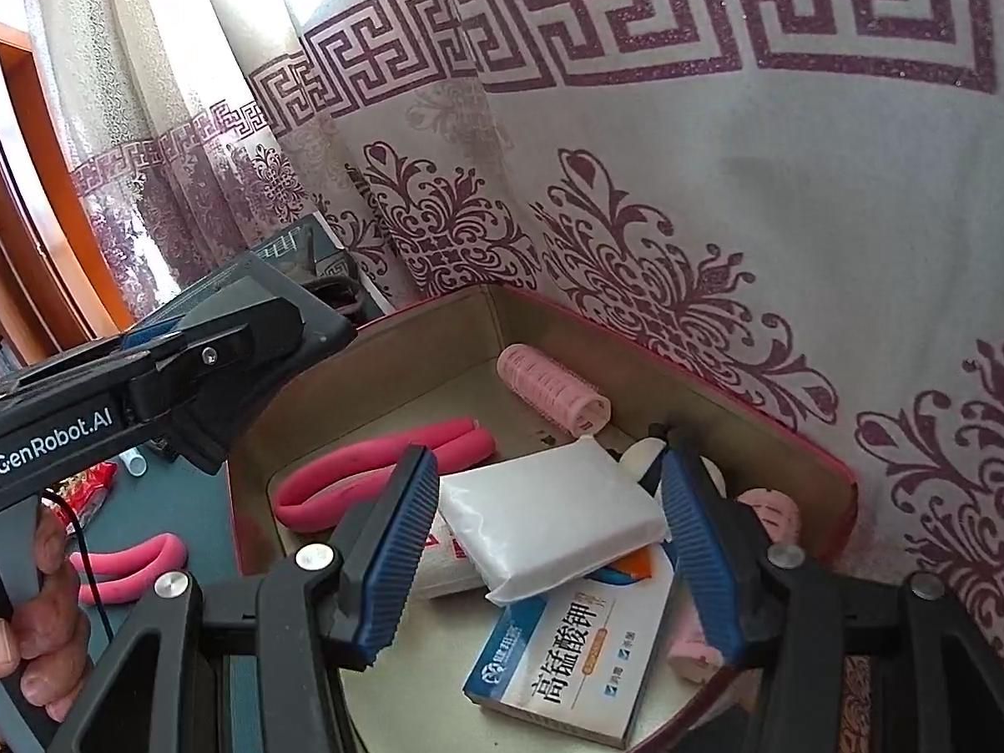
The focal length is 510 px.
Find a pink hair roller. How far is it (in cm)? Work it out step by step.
Position in the image: (553, 389)
Edge pixels: (537, 412), (569, 369)
Apparent span = √((569 - 537)² + (412 - 369)²) = 54 px
True span ≈ 2.7 cm
Distance from the camera = focal length × true span / apparent span = 510 × 2.7 / 54 = 25.5 cm
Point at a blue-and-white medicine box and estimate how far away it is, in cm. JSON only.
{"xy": [575, 664], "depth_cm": 13.5}
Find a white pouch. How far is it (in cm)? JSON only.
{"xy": [551, 519], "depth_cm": 15.6}
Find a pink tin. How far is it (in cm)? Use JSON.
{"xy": [826, 472], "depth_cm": 14.5}
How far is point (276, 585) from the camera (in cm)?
6.1
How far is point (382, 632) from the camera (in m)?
0.065
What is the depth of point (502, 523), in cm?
15.2
